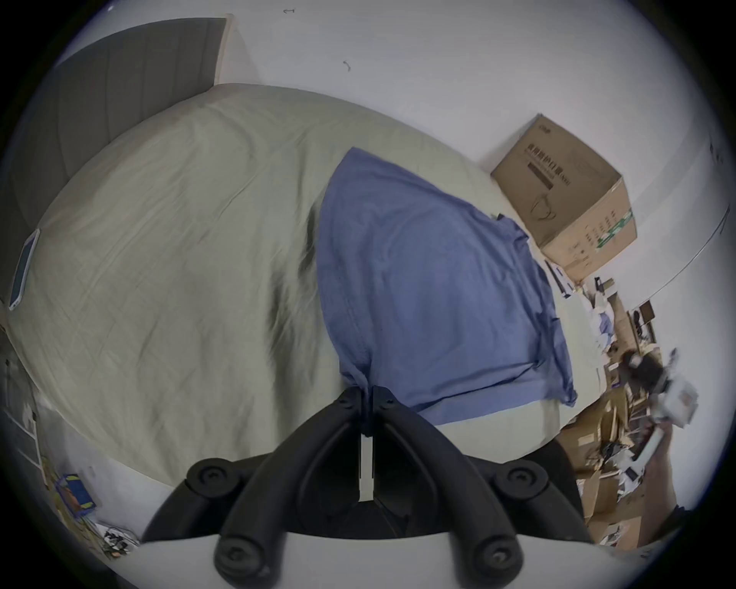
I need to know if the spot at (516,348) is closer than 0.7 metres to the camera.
Yep
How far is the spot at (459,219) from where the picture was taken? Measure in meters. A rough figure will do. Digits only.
0.42
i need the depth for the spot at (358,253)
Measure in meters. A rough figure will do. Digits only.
0.26
